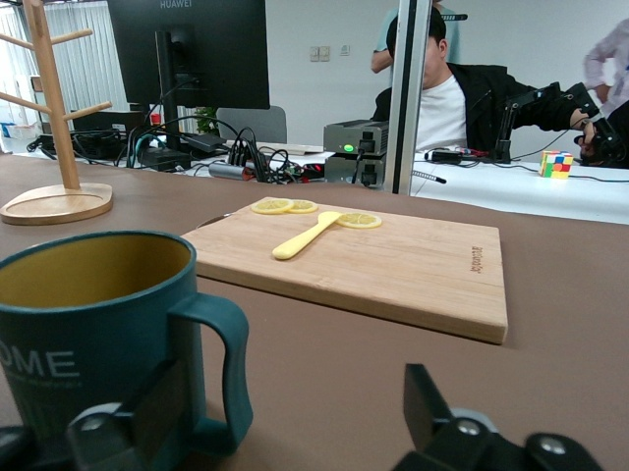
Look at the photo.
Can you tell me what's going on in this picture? A robot gripper's view shows a teal mug and a wooden cutting board with lemon slices on a brown table, while people and electronics are visible in the background.
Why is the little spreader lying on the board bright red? It isn't red; the spreader on the board is pale yellow.
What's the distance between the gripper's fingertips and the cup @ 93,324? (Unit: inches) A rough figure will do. About 3 inches straight-line.
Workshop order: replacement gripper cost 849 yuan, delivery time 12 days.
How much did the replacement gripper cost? 849 yuan
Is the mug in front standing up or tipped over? Standing upright
